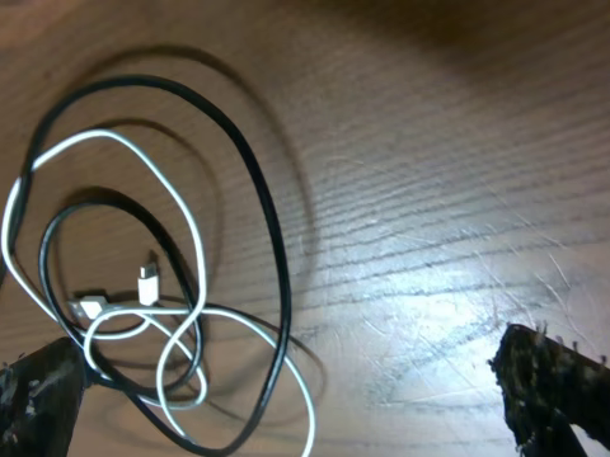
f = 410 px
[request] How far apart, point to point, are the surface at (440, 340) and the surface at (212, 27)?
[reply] approx 0.167 m
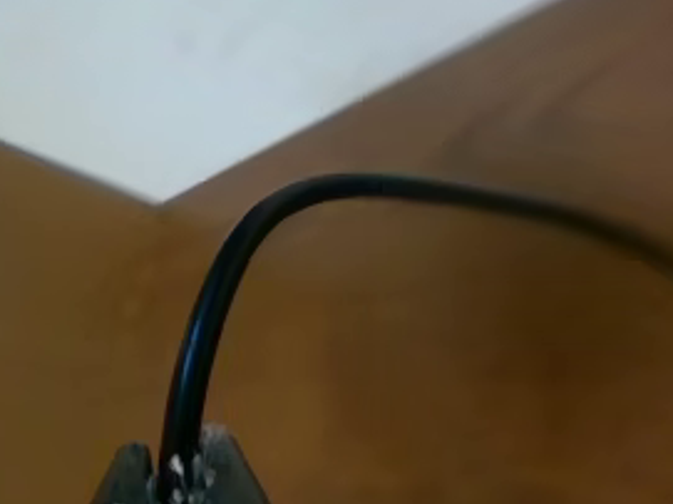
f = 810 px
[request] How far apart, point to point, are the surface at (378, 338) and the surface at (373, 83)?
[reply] approx 0.240 m
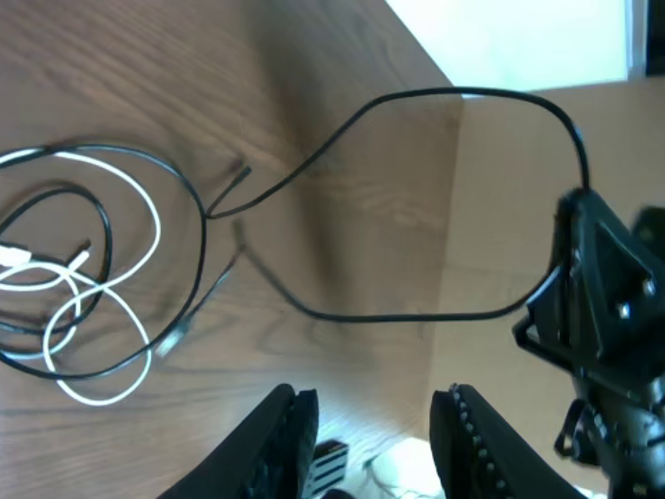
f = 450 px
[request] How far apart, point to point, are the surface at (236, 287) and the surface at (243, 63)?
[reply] approx 0.254 m
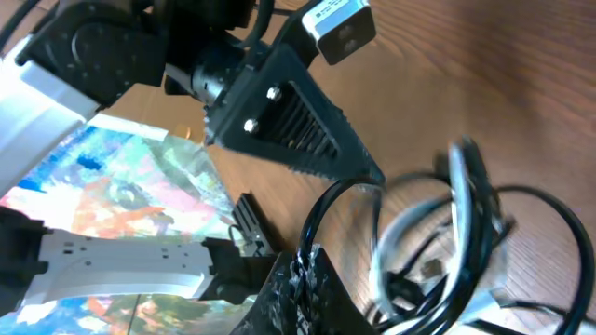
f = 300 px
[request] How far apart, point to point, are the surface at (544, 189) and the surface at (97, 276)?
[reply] approx 0.468 m
